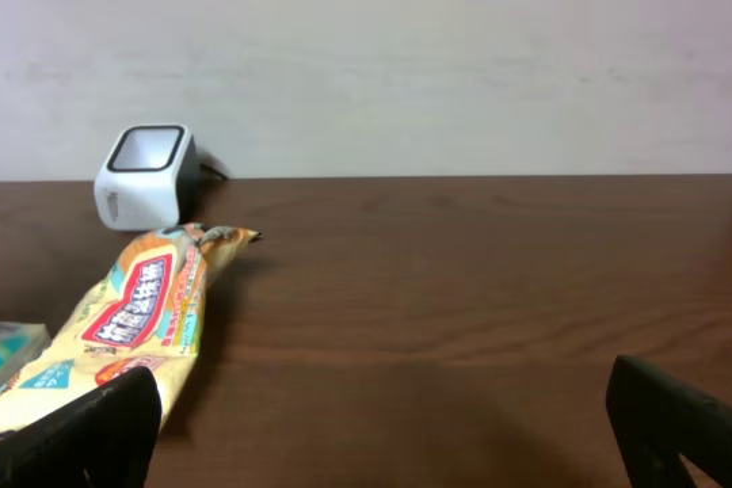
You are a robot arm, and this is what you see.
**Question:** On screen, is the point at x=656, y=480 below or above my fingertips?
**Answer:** Below.

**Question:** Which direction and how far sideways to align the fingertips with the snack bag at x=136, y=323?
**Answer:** 16.9 centimeters left.

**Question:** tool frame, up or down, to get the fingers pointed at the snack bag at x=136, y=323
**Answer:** Down.

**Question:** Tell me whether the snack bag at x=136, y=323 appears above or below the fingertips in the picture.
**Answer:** Above.

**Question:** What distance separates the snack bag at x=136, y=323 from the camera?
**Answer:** 30.9 centimeters.

